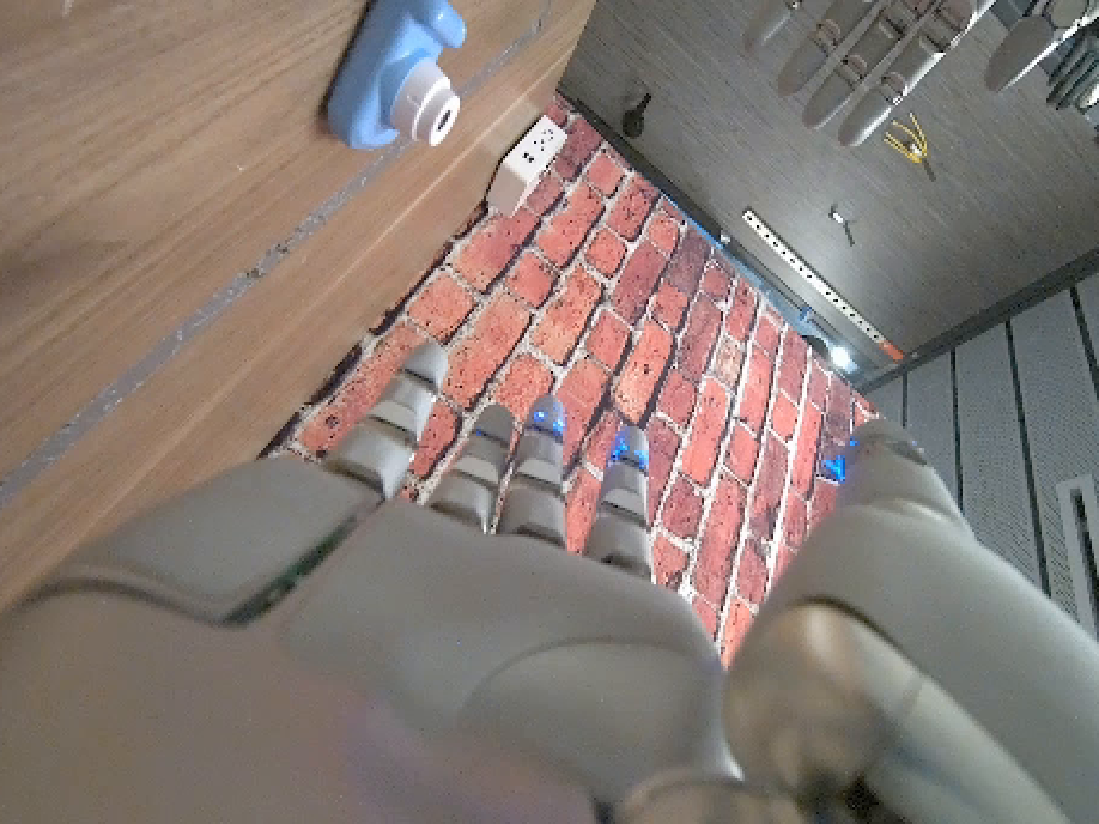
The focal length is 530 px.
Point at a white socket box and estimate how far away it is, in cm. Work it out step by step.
Position in the image: (527, 147)
Opposite edges: (495, 209), (552, 123)
Size in the image = sqrt((552 - 495)^2 + (209 - 123)^2) = 103 px
Real size: about 14.6 cm
Distance = focal length * real size / size in the image = 530 * 14.6 / 103 = 75.1 cm
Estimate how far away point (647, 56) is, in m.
1.786
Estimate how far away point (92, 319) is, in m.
0.210
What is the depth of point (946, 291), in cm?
192.0
